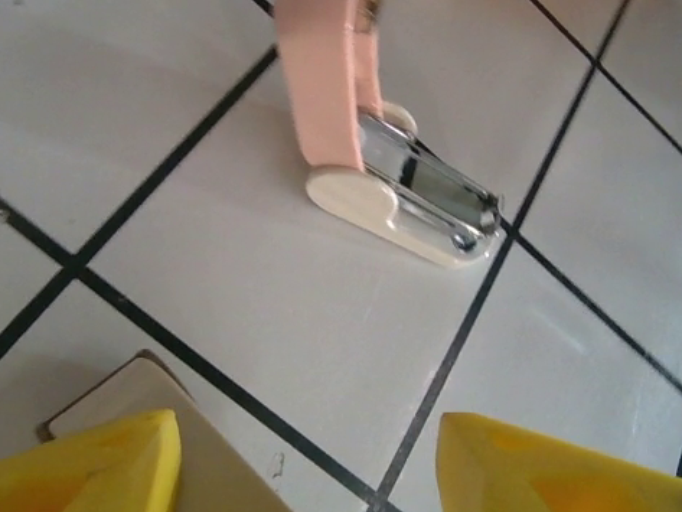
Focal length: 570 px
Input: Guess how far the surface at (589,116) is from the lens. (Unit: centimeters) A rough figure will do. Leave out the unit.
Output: 24
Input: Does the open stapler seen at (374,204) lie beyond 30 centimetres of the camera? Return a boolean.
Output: False
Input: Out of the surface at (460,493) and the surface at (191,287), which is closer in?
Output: surface at (460,493)
